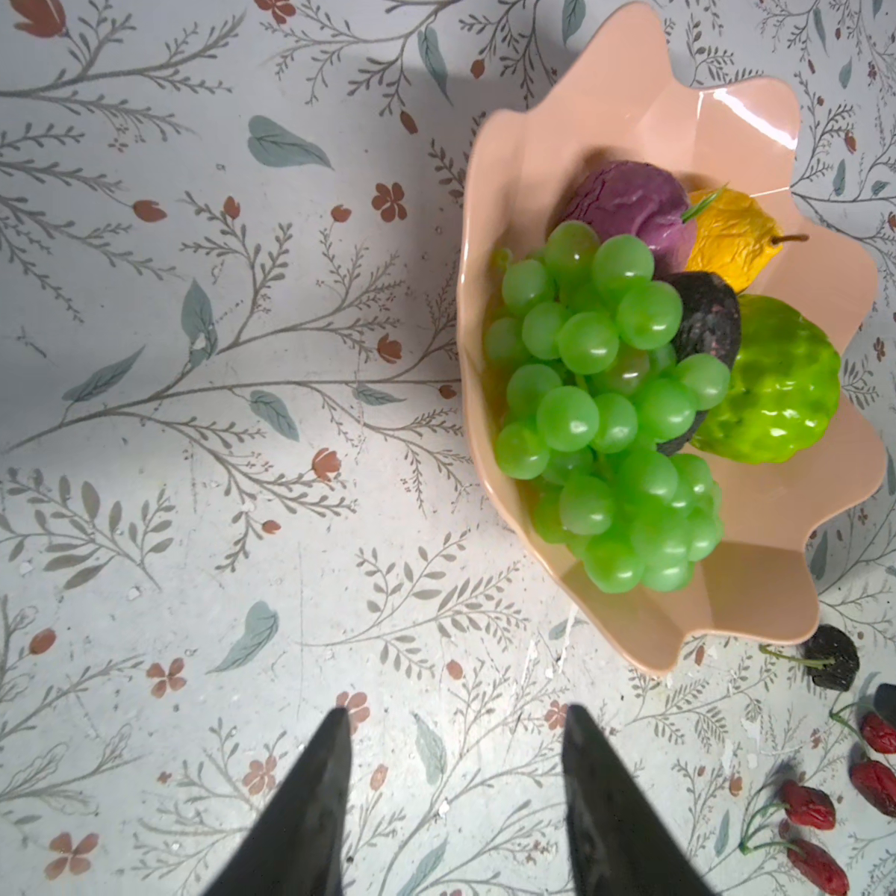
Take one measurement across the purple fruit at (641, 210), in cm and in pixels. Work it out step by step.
Actual size ≈ 5.2 cm
Edges: (585, 178), (694, 242)
Size in the image = √((694 − 585)² + (242 − 178)²) = 126 px
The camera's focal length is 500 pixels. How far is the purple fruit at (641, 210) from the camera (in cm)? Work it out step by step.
Depth = focal length × actual size ÷ size in the image = 500 × 5.2 ÷ 126 = 20.6 cm
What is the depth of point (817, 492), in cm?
26.1
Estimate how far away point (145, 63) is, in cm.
18.0
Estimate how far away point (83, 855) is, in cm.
16.3
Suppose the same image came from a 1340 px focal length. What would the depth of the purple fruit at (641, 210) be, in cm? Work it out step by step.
Depth = focal length × actual size ÷ size in the image = 1340 × 5.2 ÷ 126 = 55.3 cm
